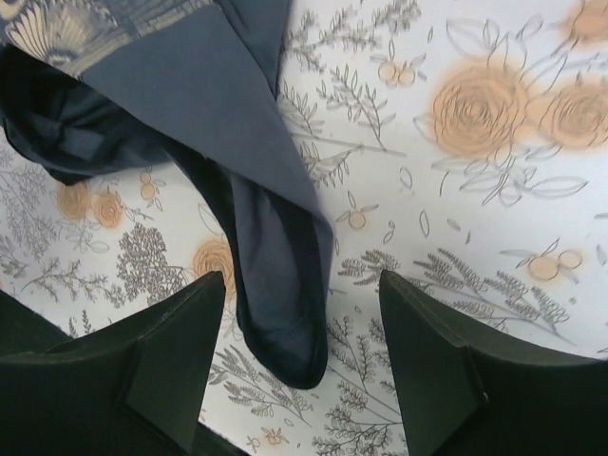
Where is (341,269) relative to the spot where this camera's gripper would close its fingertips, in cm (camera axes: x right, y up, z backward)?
(2.2, -0.1, -5.6)

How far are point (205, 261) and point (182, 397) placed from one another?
14.8 cm

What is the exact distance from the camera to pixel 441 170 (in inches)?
7.13

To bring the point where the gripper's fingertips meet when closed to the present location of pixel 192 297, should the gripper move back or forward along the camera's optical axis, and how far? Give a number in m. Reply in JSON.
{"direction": "back", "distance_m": 0.038}

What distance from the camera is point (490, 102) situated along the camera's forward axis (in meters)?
0.170

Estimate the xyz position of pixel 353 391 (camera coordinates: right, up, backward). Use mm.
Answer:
(28, -89, -208)

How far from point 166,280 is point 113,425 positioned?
20.1 centimetres

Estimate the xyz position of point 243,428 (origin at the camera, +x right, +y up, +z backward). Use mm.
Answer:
(-40, -128, -241)

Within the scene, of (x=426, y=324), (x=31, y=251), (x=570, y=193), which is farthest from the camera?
(x=31, y=251)

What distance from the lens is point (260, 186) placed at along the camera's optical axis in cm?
19.4

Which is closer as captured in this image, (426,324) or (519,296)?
(426,324)

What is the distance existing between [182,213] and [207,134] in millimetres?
81

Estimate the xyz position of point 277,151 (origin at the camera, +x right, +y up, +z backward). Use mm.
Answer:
(-13, 40, -188)

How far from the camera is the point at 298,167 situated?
19.2cm

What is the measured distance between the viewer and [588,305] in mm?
161

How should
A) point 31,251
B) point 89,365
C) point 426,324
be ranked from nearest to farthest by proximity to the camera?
point 89,365 < point 426,324 < point 31,251

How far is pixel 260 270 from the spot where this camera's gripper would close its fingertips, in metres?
0.051

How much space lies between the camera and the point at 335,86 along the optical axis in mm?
199

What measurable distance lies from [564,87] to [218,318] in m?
0.174

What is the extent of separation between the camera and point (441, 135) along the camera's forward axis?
18.0 centimetres

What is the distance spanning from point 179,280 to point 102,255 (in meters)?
0.077

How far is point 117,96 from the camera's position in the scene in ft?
0.615

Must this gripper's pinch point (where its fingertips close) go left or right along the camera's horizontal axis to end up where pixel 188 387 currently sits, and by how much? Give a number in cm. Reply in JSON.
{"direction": "left", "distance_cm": 3.1}

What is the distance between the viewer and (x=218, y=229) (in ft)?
0.777

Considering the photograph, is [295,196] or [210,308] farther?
[295,196]

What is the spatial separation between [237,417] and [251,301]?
0.321 feet
